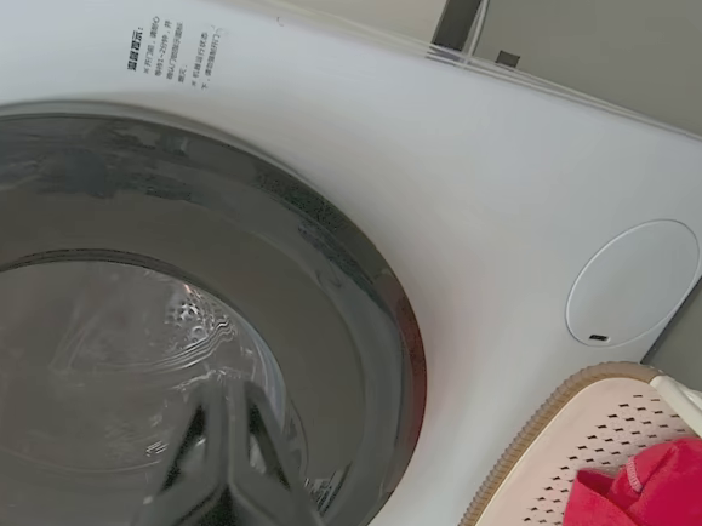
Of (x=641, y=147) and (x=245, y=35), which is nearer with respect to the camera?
(x=245, y=35)

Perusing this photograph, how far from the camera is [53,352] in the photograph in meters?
0.410

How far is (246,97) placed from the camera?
329 millimetres

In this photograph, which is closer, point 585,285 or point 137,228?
point 137,228

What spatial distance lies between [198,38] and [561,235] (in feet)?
0.923

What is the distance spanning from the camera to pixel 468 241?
0.426 m

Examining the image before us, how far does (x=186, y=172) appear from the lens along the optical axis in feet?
0.982

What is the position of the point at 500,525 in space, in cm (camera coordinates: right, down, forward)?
(12.5, 22.6, 53.0)

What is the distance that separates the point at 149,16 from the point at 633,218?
352 millimetres

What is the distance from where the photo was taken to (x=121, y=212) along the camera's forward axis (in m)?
0.303

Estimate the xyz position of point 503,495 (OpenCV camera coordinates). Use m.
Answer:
(0.121, 0.189, 0.505)

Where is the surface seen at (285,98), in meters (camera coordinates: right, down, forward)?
(-0.037, -0.092, 0.337)

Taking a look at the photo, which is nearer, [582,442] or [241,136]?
[241,136]

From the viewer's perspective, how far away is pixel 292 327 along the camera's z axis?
0.379 meters

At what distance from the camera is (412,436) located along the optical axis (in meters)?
0.454

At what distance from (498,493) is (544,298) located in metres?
0.165

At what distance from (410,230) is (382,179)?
1.70 inches

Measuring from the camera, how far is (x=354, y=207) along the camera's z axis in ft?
1.258

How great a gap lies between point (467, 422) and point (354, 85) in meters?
0.305

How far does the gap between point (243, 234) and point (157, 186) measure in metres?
0.057

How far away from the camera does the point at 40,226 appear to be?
0.294 meters
